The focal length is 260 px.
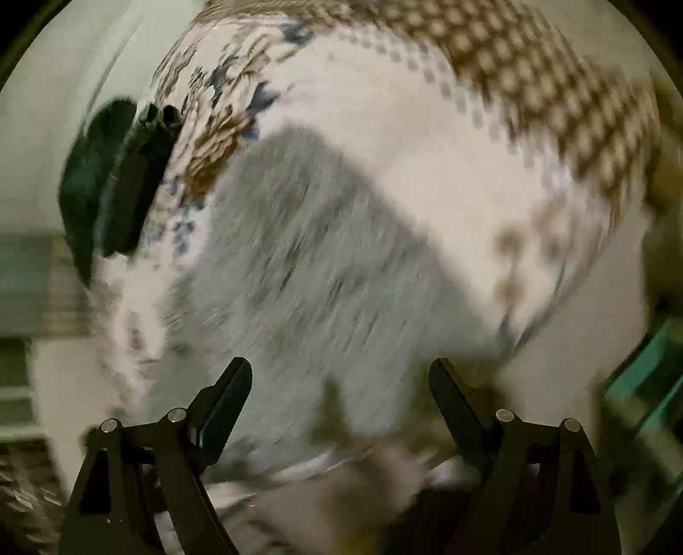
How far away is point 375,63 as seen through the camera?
7.65 inches

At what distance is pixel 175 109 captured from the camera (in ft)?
1.333

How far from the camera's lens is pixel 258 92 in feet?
0.870

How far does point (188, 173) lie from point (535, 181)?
0.463m

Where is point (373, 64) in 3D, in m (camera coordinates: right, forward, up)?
(0.033, 0.195, 0.227)

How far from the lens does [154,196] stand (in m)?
0.440

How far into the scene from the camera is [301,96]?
0.764 ft

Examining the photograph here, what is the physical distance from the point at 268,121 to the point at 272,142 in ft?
0.117

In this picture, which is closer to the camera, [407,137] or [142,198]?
[407,137]

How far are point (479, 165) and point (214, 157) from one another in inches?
12.96

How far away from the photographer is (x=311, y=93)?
22.7cm

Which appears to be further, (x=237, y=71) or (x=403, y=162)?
(x=237, y=71)

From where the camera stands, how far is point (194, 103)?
0.372m

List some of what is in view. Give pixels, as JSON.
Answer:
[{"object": "dark green folded cloth", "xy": [106, 192]}]

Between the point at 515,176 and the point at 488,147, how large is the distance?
33mm

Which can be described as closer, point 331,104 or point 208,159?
point 331,104

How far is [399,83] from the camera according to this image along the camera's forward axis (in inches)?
7.53

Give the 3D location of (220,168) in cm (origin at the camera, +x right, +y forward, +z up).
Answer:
(-16.0, 30.0, 15.9)
